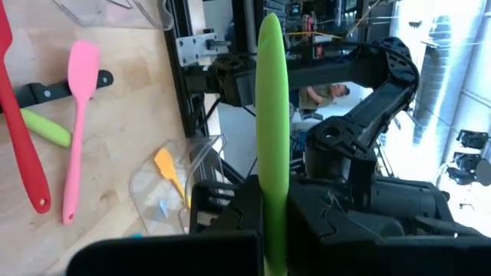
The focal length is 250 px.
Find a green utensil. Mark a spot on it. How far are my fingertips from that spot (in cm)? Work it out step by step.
Where the fingertips would meet: pixel (270, 183), depth ~ 11.0 cm
Green utensil: pixel (271, 73), depth ~ 8.2 cm
Forward = object depth - fingertip depth = 8.2 - 11.0 = -2.8 cm
Right of the fingertips ~ -0.2 cm
Down from the fingertips ~ -4.1 cm
Straight-line distance = sqrt(forward**2 + right**2 + down**2) = sqrt((-2.8)**2 + (-0.2)**2 + (-4.1)**2) = 5.0 cm
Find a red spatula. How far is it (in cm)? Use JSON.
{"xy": [33, 176], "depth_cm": 22.0}
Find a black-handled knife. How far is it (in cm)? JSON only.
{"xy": [34, 93], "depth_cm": 23.4}
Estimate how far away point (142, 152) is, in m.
0.404
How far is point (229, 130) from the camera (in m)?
3.156
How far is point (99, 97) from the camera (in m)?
0.322
